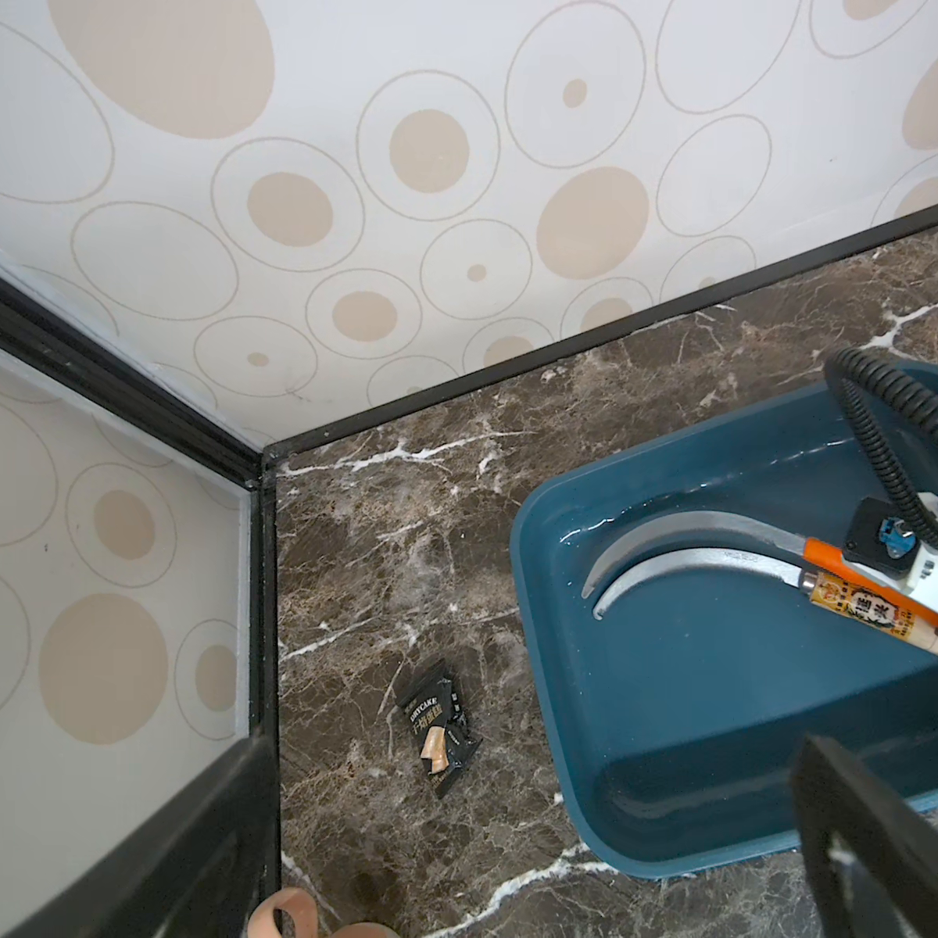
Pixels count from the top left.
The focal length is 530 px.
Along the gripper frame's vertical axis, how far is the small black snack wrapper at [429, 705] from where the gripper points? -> Down: 25.3 centimeters.
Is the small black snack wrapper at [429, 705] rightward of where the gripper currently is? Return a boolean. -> False
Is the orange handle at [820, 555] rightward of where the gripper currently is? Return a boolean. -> True
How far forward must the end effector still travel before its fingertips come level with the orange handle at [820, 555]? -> Roughly 24.2 centimeters.
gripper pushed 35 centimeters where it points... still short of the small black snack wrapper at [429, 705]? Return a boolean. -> False
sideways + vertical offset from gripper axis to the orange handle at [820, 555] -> Right: 20.1 centimeters; down: 13.1 centimeters.
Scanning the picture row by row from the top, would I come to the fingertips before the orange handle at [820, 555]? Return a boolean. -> False.
